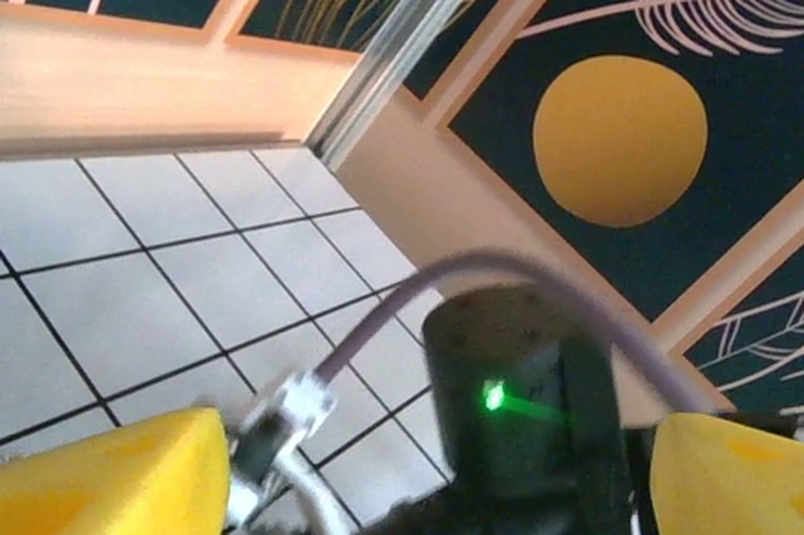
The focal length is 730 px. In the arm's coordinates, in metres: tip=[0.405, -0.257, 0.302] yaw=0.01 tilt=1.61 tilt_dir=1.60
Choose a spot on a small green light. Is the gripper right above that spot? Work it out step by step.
Small green light: at (496, 389)
Where the gripper would land: below the picture
Error right in the picture ≈ 0.075 m
Error up in the picture ≈ 0.130 m
Picture right, in the arm's axes = (cos(yaw), sin(yaw)) = (cos(0.01), sin(0.01)) = (1.000, 0.010)
Picture up, in the arm's axes = (-sin(yaw), cos(yaw)) = (-0.010, 1.000)
Move = error right × picture right + error up × picture up = 0.075 × (1.000, 0.010) + 0.130 × (-0.010, 1.000) = (0.074, 0.131) m
New position = tip + move = (0.405, -0.257) + (0.074, 0.131) = (0.479, -0.126) m
Distance to move = √(0.074² + 0.131²) = 0.150 m
Lined up (within 0.02 m)? 0.150 ≥ 0.02, so no
